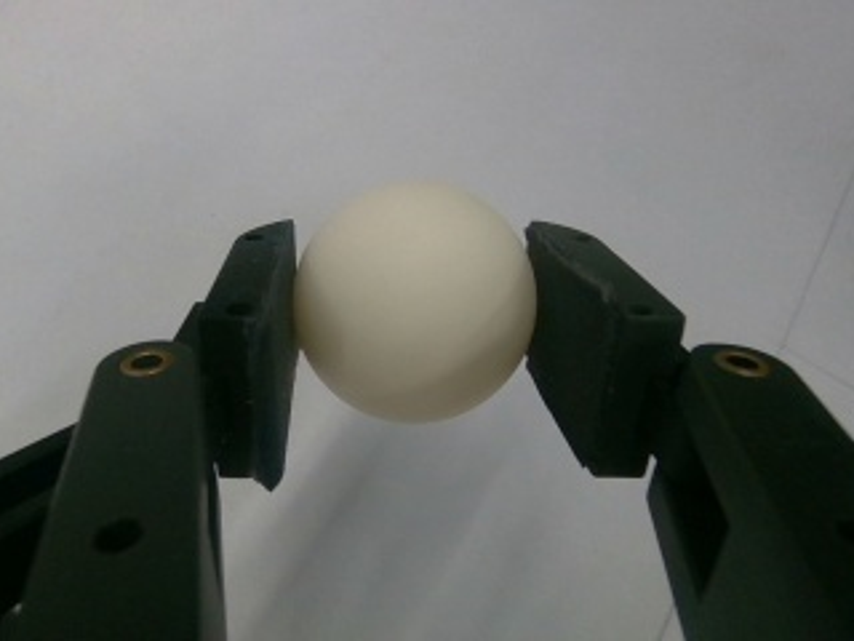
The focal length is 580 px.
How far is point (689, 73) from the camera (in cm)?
23.4
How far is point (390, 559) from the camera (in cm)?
14.3
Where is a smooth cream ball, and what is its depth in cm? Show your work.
Location: (414, 276)
Opposite edges: (330, 387), (500, 217)
Size in the image = sqrt((500 - 330)^2 + (387 - 217)^2) = 240 px
Actual size ≈ 4.3 cm
Distance from the camera = focal length * actual size / size in the image = 580 * 4.3 / 240 = 10.4 cm
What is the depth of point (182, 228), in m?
0.18
